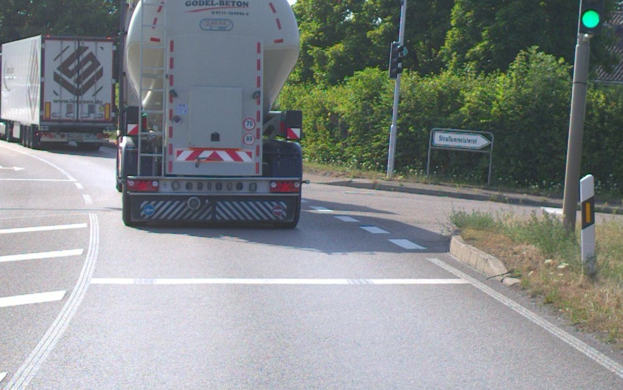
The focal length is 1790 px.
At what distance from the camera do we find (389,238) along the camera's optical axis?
2324cm

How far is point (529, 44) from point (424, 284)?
30.4m

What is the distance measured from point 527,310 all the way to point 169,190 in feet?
34.0

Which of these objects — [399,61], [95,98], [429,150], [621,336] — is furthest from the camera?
[95,98]

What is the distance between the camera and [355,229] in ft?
82.0

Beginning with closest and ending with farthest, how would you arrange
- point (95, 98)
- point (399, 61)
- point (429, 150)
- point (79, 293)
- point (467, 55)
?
point (79, 293) < point (429, 150) < point (467, 55) < point (399, 61) < point (95, 98)

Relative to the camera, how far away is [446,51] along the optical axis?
56.0 meters

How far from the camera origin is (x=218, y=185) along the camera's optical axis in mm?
24445

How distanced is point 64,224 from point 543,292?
34.5ft

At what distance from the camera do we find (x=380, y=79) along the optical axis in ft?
155

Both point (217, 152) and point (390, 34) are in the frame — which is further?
point (390, 34)

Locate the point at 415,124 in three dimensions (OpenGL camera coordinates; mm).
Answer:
(2608, 1764, -44903)

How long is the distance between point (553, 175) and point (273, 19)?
757 inches

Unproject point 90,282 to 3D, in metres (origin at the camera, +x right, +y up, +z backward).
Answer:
(-2.07, -0.81, -16.75)

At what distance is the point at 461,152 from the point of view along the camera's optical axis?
44.3 meters

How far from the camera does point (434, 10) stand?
170 feet

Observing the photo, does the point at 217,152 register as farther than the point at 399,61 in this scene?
No

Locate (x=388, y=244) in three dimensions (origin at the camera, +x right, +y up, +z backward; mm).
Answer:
(959, -607, -22305)

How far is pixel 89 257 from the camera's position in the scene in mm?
19400

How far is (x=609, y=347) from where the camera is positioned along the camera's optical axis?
12.5m

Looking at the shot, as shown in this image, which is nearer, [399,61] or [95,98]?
[399,61]

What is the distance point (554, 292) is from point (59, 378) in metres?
6.16

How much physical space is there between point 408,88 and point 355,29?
10.2 metres
